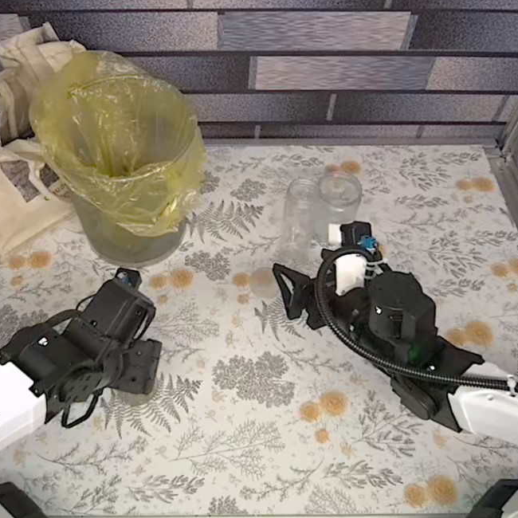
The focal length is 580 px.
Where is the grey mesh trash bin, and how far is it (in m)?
(110, 241), 1.031 m
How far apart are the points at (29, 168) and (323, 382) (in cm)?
57.5
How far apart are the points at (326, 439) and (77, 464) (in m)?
0.363
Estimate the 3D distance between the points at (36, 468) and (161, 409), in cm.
19.4
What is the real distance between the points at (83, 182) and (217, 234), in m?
0.346
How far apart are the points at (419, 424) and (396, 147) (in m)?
0.582
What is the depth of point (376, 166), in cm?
120.0
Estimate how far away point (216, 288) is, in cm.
101.3
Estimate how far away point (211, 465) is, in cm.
83.1
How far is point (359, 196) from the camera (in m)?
0.986
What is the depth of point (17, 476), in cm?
82.3
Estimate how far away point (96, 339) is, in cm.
60.6
